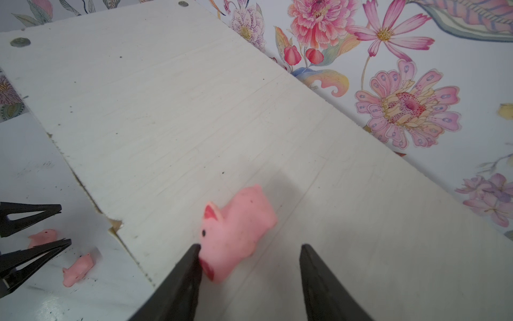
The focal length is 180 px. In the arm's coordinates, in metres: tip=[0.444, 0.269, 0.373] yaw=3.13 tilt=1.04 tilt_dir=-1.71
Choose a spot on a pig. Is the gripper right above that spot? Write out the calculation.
Pig: at (235, 231)
Where the gripper would land: (247, 254)
Offset right in the picture ≈ -0.009 m
Offset up in the picture ≈ 0.008 m
Picture right, in the arm's axes = (cos(yaw), sin(yaw)) = (cos(3.13), sin(3.13)) = (-1.000, 0.012)
Picture up, in the arm's axes = (-sin(yaw), cos(yaw)) = (-0.012, -1.000)
Move = offset right × picture right + offset up × picture up = -0.009 × (-1.000, 0.012) + 0.008 × (-0.012, -1.000) = (0.009, -0.008) m
Target = tip + move = (0.444, 0.269) + (0.009, -0.008) = (0.453, 0.261) m
Length of the move = √(0.009² + (-0.008)²) = 0.012 m
Lined up (within 0.02 m)? 0.012 < 0.02, so yes
